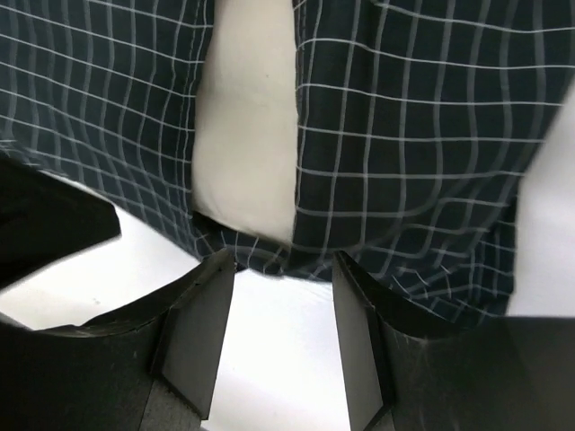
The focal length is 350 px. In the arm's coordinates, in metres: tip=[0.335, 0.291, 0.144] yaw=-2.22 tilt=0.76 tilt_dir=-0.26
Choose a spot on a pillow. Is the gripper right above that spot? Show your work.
Pillow: at (247, 135)
Spot straight below the gripper: (293, 249)
Offset right in the image ≈ -0.032 m
Offset up in the image ≈ 0.052 m
Image right, in the arm's axes = (cos(yaw), sin(yaw)) = (cos(-2.22), sin(-2.22)) = (-0.605, -0.797)
Image up, in the arm's axes = (-sin(yaw), cos(yaw)) = (0.797, -0.605)
Move = offset right · image right + offset up · image up = -0.032 · (-0.605, -0.797) + 0.052 · (0.797, -0.605) = (0.061, -0.006) m
Target = tip + move = (0.335, 0.291) + (0.061, -0.006) = (0.396, 0.285) m
Length of the move = √(0.061² + (-0.006)²) = 0.061 m
Lined up (within 0.02 m)? 0.061 ≥ 0.02, so no
